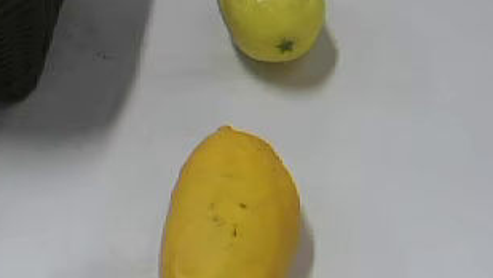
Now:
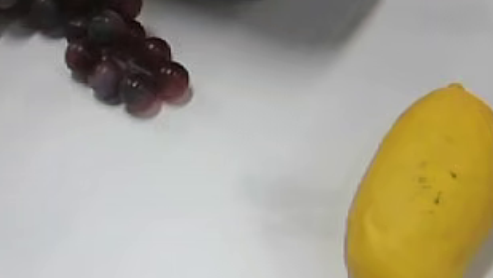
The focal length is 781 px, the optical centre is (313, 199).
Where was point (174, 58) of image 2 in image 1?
out of view
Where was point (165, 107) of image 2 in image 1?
out of view
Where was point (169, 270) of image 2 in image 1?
out of view
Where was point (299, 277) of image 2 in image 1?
out of view
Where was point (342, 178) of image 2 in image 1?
[147, 244]
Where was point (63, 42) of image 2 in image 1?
out of view
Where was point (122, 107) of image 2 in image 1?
out of view
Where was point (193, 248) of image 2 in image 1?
out of view
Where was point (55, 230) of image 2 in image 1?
out of view
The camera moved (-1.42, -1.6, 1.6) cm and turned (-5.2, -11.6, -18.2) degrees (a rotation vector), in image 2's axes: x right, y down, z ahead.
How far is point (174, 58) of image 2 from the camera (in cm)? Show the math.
In image 1: out of view, so can't triangulate
Depth: about 39.4 cm
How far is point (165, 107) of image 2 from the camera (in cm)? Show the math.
In image 1: out of view, so can't triangulate
Depth: about 37.9 cm
